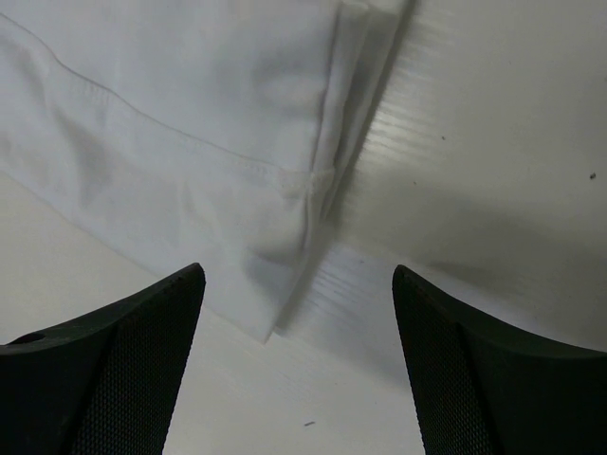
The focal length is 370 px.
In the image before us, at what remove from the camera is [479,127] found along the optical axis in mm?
136

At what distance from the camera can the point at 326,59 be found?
13.4 centimetres

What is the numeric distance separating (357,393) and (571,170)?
0.137 metres

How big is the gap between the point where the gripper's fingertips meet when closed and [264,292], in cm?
5.0

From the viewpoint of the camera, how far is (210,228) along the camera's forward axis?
0.653 ft

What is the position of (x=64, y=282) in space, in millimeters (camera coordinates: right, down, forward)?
(-179, 41, 267)

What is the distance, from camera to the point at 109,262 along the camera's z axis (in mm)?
241

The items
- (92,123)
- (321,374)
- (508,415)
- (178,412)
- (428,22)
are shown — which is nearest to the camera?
(508,415)

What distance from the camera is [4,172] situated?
0.873 ft

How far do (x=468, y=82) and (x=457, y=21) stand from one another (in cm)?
2.2

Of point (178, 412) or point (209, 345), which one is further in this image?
point (178, 412)

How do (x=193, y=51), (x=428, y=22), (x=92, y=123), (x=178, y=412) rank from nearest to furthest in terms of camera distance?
(x=428, y=22)
(x=193, y=51)
(x=92, y=123)
(x=178, y=412)

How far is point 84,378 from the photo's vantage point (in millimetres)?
71

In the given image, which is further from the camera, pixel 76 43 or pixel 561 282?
pixel 76 43

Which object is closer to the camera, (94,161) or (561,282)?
(561,282)

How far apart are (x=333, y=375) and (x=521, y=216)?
0.117 meters

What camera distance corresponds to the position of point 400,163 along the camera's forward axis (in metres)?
0.151

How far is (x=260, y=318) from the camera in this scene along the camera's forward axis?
19.7 centimetres

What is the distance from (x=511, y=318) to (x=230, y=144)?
0.475 ft

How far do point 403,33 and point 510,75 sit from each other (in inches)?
1.63

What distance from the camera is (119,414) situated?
84 mm

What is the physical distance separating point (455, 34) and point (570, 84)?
0.042 m

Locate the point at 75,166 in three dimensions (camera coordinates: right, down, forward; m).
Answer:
(-0.144, -0.036, 0.225)

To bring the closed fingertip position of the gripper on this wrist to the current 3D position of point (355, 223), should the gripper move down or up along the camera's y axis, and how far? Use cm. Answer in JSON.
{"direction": "up", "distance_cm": 2.0}

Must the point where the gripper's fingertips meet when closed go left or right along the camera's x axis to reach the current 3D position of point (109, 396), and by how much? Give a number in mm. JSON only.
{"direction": "left", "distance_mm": 38}

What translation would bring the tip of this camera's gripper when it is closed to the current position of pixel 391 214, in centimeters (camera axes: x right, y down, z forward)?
(3.9, -2.3, 0.8)

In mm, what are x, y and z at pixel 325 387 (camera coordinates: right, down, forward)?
(7, 85, 193)
